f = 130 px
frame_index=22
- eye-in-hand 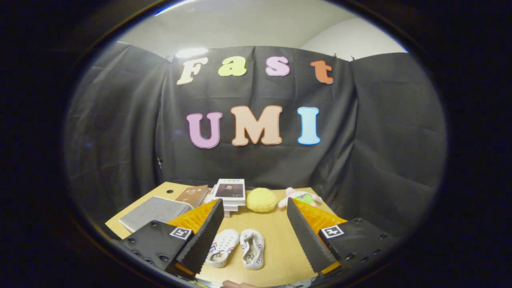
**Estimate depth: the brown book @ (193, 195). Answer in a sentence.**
The brown book @ (193, 195) sits 623 millimeters from the camera.

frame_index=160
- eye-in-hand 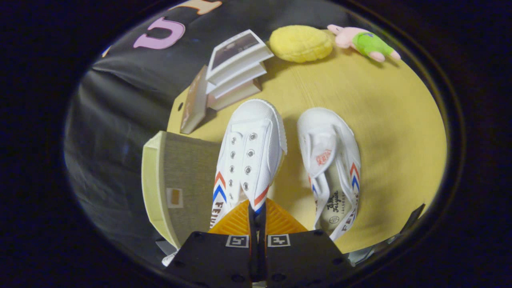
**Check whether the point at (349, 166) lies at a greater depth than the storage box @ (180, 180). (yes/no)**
No

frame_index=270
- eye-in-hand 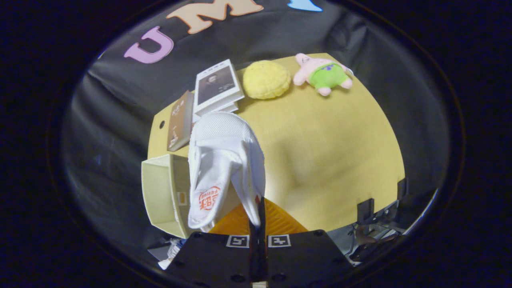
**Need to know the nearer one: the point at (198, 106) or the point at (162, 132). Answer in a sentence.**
Looking at the point at (198, 106) and the point at (162, 132), what sits nearer the lens is the point at (198, 106).

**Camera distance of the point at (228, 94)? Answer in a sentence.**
The camera sees the point at (228, 94) at a depth of 344 millimeters.

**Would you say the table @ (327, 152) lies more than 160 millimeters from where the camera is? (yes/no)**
Yes

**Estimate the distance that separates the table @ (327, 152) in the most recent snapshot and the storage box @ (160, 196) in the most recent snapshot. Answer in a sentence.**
The distance from the table @ (327, 152) in the most recent snapshot to the storage box @ (160, 196) in the most recent snapshot is 578 millimeters.

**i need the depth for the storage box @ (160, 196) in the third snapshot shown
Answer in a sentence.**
Judging by eye, the storage box @ (160, 196) in the third snapshot shown is 343 millimeters from the camera.

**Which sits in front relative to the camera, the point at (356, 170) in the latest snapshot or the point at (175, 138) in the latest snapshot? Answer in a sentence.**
Of the two, the point at (356, 170) in the latest snapshot and the point at (175, 138) in the latest snapshot, the one nearest the camera is the point at (356, 170) in the latest snapshot.

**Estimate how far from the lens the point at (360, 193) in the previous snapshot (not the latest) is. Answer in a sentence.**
Seen from the camera, the point at (360, 193) in the previous snapshot (not the latest) lies at a depth of 150 millimeters.

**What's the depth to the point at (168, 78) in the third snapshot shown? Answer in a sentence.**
From the lens, the point at (168, 78) in the third snapshot shown is about 540 millimeters away.

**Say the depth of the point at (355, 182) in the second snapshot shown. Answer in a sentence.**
The point at (355, 182) in the second snapshot shown has a depth from the camera of 141 millimeters.

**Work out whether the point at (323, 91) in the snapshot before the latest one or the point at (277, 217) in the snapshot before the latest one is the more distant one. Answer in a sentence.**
Comparing the point at (323, 91) in the snapshot before the latest one with the point at (277, 217) in the snapshot before the latest one, the object at greater depth is the point at (323, 91) in the snapshot before the latest one.

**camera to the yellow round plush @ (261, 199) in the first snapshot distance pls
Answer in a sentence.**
Relative to the camera, the yellow round plush @ (261, 199) in the first snapshot sits at a depth of 601 millimeters.

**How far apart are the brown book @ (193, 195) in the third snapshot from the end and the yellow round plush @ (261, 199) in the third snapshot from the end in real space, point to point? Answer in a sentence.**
A straight line from the brown book @ (193, 195) in the third snapshot from the end to the yellow round plush @ (261, 199) in the third snapshot from the end would be 382 millimeters long.

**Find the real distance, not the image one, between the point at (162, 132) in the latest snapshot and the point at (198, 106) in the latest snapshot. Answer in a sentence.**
Between the point at (162, 132) in the latest snapshot and the point at (198, 106) in the latest snapshot, the distance is 411 millimeters.

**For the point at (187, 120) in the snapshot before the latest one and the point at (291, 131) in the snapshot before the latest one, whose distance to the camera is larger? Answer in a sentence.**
Depth comparison of the point at (187, 120) in the snapshot before the latest one and the point at (291, 131) in the snapshot before the latest one: the farther is the point at (187, 120) in the snapshot before the latest one.

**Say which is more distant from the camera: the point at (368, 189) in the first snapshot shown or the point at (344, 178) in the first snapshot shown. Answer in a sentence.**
From the camera's viewpoint, the farther of the point at (368, 189) in the first snapshot shown and the point at (344, 178) in the first snapshot shown is the point at (344, 178) in the first snapshot shown.

